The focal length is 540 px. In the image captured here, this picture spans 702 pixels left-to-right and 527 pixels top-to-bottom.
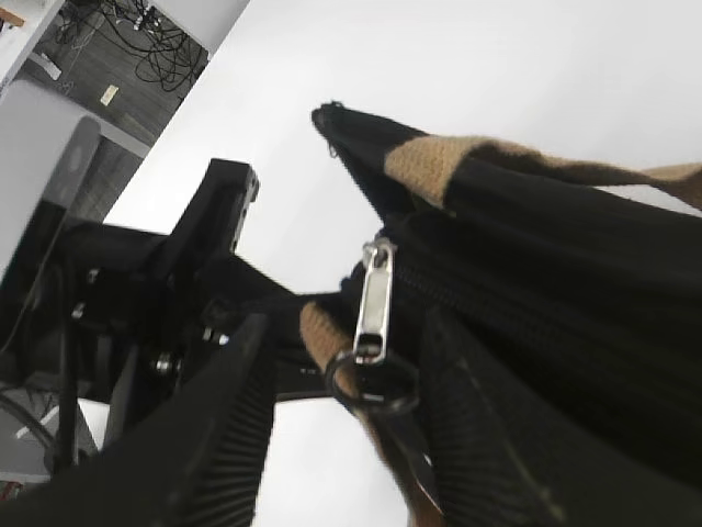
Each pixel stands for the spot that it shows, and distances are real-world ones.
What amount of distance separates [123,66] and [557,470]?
266.9 cm

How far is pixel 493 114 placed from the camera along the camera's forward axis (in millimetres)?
348

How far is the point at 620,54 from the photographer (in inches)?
12.13

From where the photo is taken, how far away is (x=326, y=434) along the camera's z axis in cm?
32.9

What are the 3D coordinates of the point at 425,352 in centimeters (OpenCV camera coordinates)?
(1.5, 2.3, 11.1)

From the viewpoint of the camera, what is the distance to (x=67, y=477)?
0.210ft

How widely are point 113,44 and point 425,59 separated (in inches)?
101.67

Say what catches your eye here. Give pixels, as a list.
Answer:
- dark ring [368, 379]

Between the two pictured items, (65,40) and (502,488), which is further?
(65,40)

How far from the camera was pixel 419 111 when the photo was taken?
38.9cm

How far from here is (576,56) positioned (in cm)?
32.6

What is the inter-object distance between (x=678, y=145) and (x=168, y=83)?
6.761 ft

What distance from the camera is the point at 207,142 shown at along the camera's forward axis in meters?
0.560

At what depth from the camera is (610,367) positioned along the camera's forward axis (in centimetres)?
9.8

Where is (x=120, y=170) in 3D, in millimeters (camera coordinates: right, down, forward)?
(-839, -262, 1947)

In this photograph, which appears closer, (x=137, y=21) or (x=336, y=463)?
(x=336, y=463)

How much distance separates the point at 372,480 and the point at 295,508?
0.191 ft

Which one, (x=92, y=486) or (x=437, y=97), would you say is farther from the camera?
(x=437, y=97)
